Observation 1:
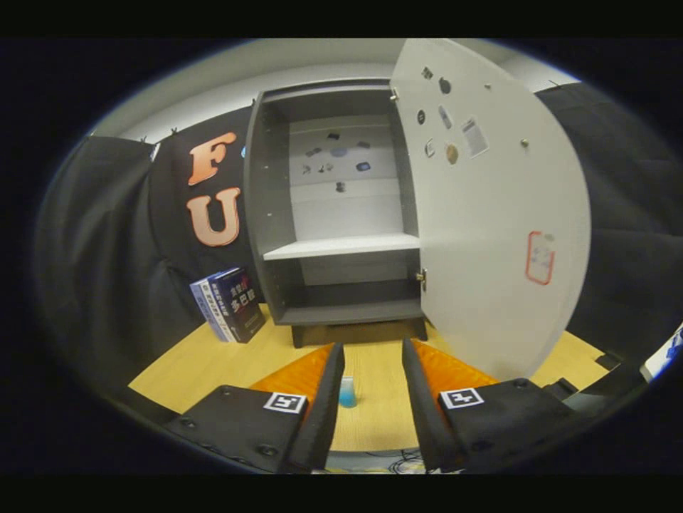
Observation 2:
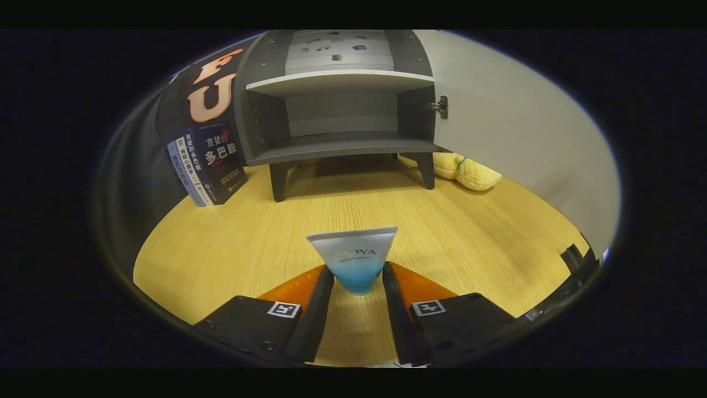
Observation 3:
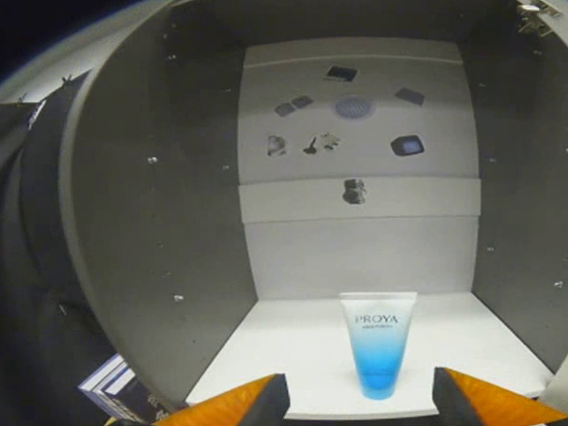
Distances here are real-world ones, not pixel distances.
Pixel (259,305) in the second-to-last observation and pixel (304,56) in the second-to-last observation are 648 millimetres apart.
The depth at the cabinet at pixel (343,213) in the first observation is 797 millimetres.
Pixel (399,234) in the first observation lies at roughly 749 millimetres from the camera.
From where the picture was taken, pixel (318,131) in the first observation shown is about 752 millimetres away.
